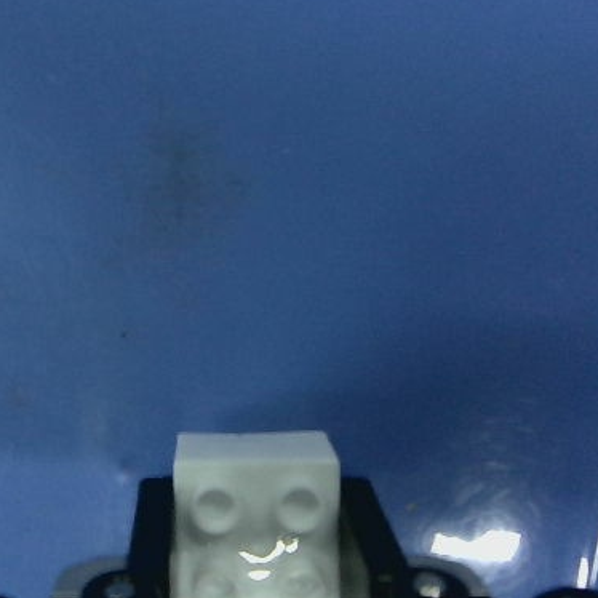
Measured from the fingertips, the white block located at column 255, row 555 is 0.017 meters away.
